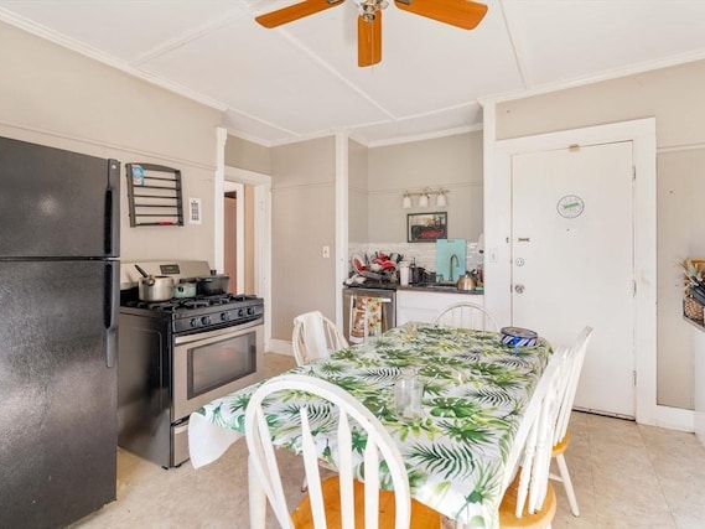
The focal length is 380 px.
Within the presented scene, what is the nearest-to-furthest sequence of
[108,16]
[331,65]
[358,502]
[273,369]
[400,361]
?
[358,502], [400,361], [108,16], [331,65], [273,369]

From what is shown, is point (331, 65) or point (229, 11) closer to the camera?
point (229, 11)

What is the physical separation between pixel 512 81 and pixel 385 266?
206 centimetres

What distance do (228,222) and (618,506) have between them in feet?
17.0

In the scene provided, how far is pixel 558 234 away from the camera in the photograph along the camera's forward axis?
9.73 ft

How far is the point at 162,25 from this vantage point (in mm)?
2146

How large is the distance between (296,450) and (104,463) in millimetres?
1361

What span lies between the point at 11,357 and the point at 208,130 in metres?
2.26

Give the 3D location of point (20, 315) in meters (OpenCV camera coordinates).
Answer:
(-1.32, 0.20, 1.50)

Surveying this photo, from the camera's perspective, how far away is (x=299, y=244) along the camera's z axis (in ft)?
14.2

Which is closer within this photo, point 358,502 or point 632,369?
point 358,502

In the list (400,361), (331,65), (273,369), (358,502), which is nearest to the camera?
(358,502)

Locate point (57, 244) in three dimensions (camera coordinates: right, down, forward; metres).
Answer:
(-1.25, -0.08, 1.60)

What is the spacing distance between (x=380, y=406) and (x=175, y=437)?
1.54 metres

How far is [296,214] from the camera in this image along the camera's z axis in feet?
14.2

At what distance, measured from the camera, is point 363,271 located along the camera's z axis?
13.4 ft

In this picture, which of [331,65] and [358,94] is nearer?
[331,65]

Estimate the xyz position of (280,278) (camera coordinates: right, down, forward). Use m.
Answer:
(-0.84, 0.16, 4.46)

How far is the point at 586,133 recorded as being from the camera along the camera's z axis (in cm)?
284

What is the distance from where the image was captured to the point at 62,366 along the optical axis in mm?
1629

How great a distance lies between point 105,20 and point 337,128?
221 cm

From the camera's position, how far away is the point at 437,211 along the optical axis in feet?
13.7

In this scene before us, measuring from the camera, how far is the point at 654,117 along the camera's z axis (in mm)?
2673
